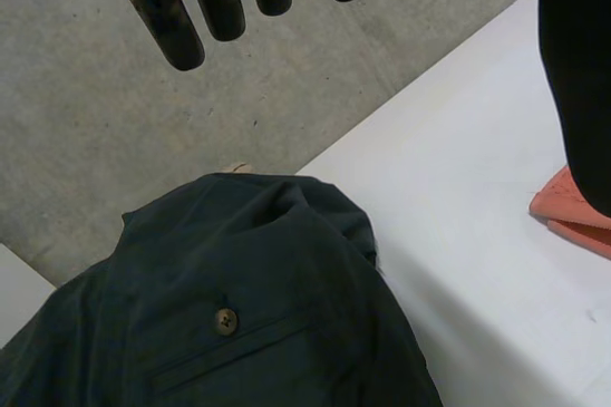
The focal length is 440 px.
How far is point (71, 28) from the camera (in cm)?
55.2
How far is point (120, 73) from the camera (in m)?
0.582
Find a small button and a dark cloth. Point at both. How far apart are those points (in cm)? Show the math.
Small button: at (226, 319), depth ~ 25.9 cm
Dark cloth: at (125, 350), depth ~ 26.7 cm
Difference in the image plane ~ 6.9 cm
Depth difference = 26.7 - 25.9 = 0.8 cm
Total distance = sqrt(difference in the image plane**2 + depth difference**2) = sqrt(6.9**2 + 0.8**2) = 6.9 cm
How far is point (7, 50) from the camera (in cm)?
53.5
